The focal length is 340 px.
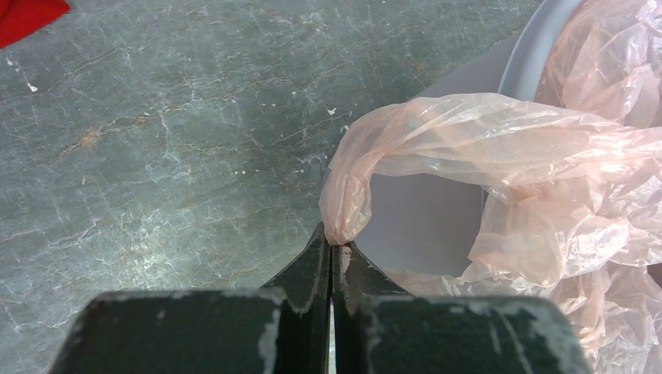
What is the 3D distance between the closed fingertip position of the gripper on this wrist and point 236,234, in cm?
21.3

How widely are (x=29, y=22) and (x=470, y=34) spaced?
474 millimetres

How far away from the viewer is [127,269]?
0.301 metres

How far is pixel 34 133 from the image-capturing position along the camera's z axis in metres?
0.279

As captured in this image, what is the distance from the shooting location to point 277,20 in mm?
356

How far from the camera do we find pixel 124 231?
301mm

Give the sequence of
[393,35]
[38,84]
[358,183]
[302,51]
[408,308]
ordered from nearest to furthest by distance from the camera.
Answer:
[408,308] < [358,183] < [38,84] < [302,51] < [393,35]

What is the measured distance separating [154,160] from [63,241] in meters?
0.099

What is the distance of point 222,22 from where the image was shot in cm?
33.6

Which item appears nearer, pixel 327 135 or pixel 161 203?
pixel 161 203

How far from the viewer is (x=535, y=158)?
4.82 inches

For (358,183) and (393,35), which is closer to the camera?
(358,183)

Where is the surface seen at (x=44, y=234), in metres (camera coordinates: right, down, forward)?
(-0.245, 0.039, 0.280)

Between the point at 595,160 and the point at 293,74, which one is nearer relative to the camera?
the point at 595,160

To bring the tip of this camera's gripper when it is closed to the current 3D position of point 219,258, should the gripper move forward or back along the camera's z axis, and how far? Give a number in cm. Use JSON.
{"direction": "forward", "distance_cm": 18.1}

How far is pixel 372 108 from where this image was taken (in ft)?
1.295

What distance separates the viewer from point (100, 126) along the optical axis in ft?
0.972

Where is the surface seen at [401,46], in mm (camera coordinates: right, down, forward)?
(80, -174, 412)

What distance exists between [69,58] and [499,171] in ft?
1.156

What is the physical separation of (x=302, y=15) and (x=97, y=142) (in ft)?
0.786

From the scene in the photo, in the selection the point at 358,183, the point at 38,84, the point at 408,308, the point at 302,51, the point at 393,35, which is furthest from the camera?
the point at 393,35

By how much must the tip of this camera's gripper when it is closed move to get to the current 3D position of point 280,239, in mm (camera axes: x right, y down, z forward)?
(-56, 35, 203)

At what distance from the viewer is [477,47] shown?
455 millimetres

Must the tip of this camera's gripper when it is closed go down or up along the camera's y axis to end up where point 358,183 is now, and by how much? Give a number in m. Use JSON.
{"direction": "up", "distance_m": 0.020}

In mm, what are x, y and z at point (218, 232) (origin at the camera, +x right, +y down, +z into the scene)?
(-116, 44, 330)

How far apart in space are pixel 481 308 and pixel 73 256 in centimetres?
35.3

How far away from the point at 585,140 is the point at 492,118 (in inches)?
1.43
